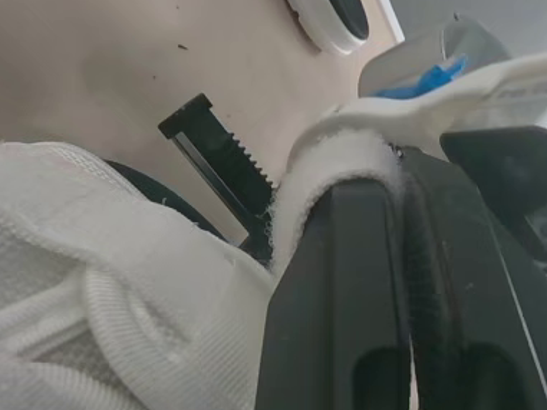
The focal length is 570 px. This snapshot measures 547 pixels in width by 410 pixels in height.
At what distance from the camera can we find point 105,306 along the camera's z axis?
0.090m

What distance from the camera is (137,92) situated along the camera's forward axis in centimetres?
20.8

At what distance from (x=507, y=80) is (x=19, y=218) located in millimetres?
92

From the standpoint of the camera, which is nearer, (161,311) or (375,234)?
(375,234)

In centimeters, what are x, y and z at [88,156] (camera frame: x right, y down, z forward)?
(-3.7, -1.0, 11.9)

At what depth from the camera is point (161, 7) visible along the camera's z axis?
238mm

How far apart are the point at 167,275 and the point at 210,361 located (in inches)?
0.62

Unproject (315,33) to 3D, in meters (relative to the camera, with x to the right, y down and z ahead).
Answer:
(0.028, -0.115, 0.372)

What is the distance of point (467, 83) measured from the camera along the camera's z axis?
0.115m

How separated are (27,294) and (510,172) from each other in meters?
0.086

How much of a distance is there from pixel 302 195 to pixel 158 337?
1.25 inches

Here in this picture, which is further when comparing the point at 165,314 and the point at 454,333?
the point at 165,314

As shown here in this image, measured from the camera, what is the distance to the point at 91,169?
0.379 feet

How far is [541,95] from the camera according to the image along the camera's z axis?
0.099 metres

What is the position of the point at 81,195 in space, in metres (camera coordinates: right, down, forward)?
(-0.033, -0.002, 0.103)

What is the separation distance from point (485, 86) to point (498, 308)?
6.7cm

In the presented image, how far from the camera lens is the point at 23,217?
0.090m

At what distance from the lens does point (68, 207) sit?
98 millimetres

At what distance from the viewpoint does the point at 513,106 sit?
0.337ft
